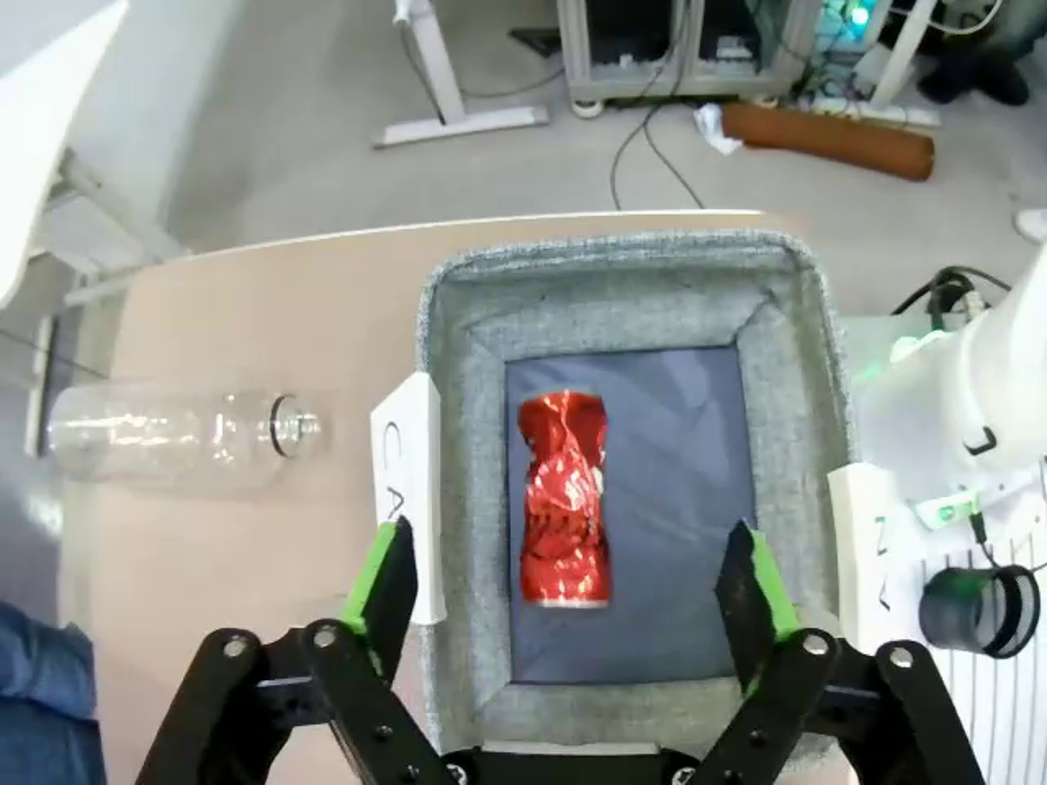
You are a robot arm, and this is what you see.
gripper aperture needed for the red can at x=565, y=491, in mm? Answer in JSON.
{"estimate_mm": 43}
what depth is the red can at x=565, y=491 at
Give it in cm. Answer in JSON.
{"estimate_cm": 32.8}
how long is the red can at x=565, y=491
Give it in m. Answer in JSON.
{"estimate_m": 0.118}
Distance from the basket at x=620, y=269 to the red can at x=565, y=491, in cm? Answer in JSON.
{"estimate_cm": 13.1}
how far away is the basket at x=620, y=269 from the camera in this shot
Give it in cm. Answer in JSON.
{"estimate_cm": 33.3}
